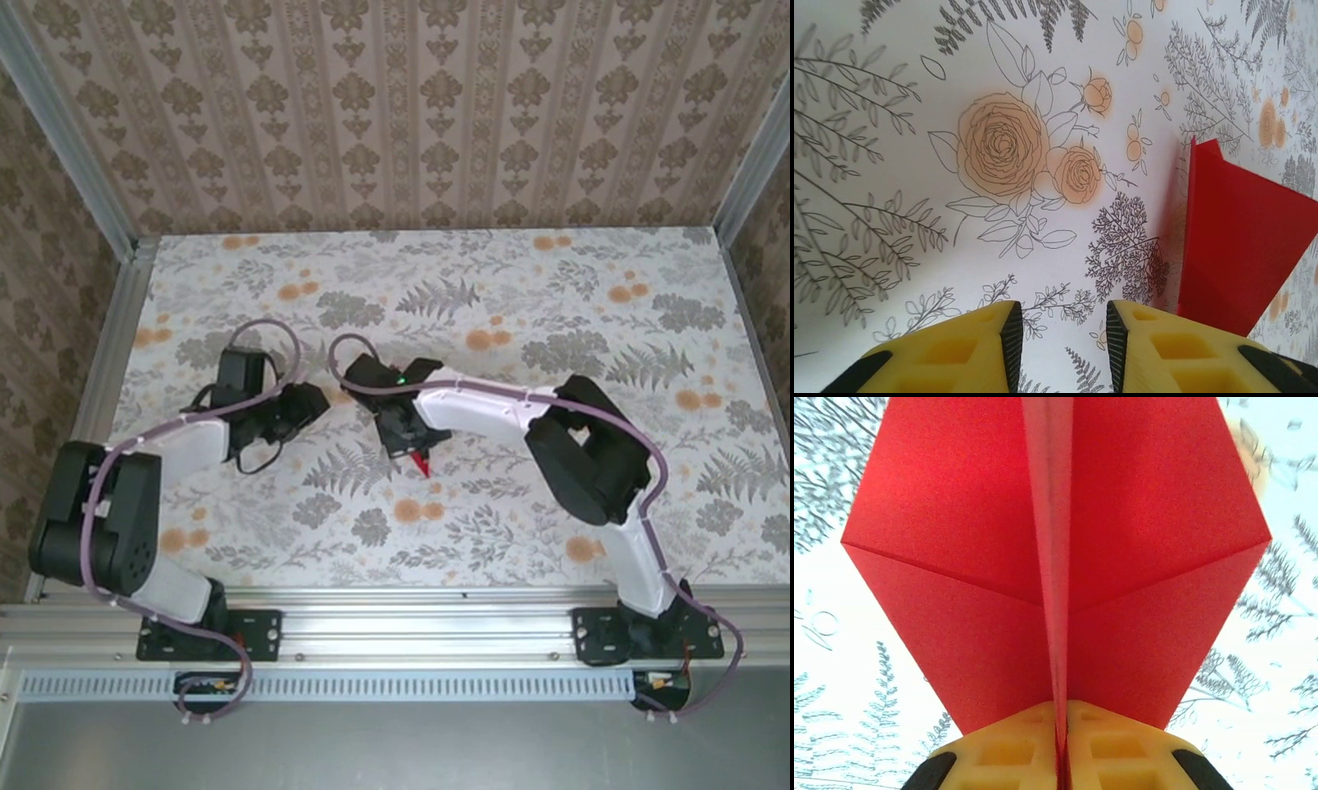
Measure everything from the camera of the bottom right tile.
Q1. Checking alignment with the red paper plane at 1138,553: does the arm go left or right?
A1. right

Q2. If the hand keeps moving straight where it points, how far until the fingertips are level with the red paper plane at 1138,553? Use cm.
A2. about 1.5 centimetres

